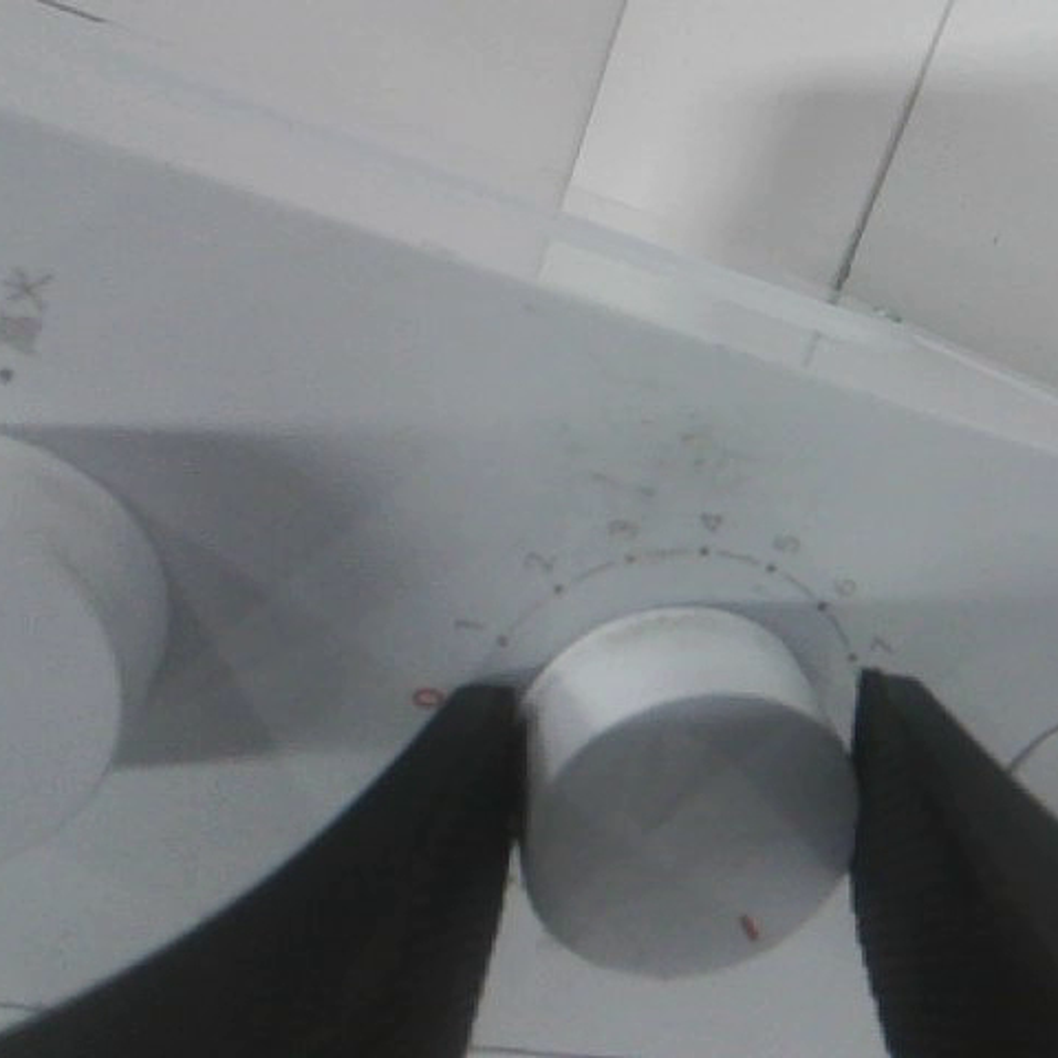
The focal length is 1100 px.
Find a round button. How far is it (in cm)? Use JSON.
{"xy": [693, 799], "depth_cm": 10.8}
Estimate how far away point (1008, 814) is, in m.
0.089
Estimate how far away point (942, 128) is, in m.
0.373
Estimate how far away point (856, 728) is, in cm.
11.6
